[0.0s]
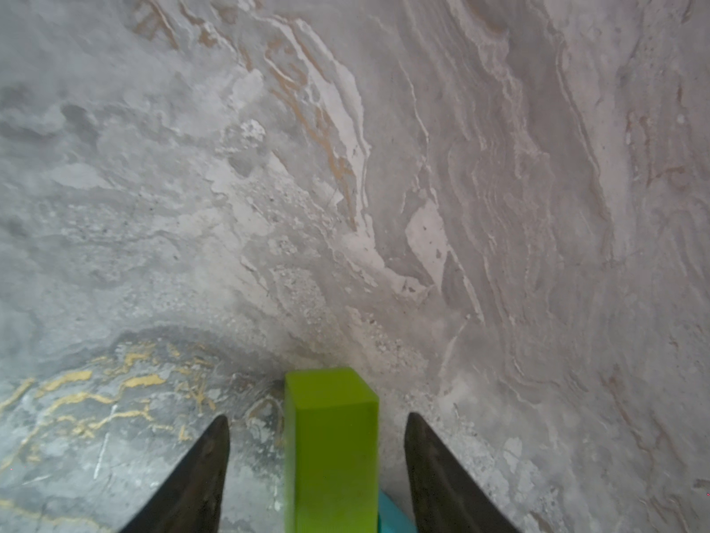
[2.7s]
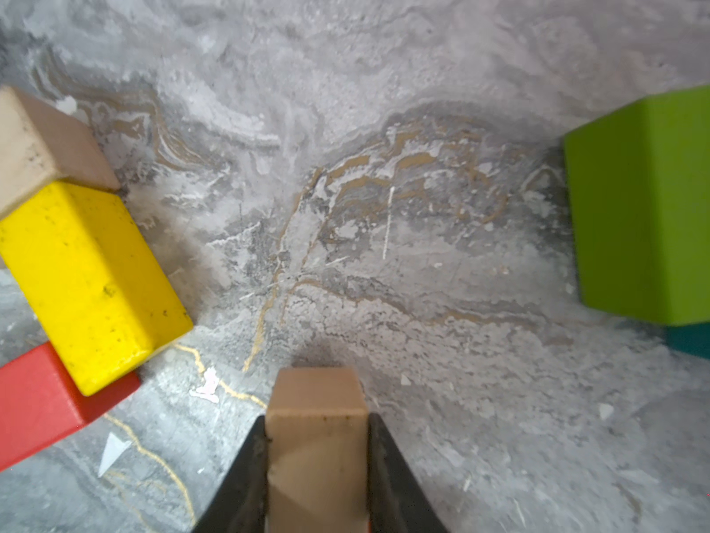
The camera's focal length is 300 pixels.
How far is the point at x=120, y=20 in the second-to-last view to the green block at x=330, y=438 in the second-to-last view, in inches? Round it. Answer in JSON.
{"value_in": 6}
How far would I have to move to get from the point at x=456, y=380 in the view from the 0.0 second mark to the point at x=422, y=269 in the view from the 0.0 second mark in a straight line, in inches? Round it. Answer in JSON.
{"value_in": 2}
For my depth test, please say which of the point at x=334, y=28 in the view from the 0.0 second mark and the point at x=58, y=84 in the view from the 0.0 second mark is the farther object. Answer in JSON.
{"value": "point at x=334, y=28 in the view from the 0.0 second mark"}
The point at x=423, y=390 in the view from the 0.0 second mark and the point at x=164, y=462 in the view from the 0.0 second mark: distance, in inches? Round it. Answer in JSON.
{"value_in": 4}
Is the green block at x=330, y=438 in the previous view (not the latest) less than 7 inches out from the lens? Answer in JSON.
{"value": true}
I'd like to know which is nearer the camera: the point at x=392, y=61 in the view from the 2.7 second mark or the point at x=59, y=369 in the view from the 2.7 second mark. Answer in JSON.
{"value": "point at x=59, y=369 in the view from the 2.7 second mark"}
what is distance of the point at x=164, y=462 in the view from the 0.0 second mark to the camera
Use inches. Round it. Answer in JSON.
{"value_in": 4}
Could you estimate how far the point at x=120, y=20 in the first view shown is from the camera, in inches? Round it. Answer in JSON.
{"value_in": 4}
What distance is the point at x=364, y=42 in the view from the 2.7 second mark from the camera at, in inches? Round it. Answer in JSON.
{"value_in": 4}
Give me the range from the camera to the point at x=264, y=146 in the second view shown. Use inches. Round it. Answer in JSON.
{"value_in": 4}
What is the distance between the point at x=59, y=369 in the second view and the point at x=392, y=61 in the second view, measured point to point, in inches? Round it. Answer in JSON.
{"value_in": 6}
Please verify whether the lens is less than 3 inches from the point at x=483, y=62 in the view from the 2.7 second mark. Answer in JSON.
{"value": false}
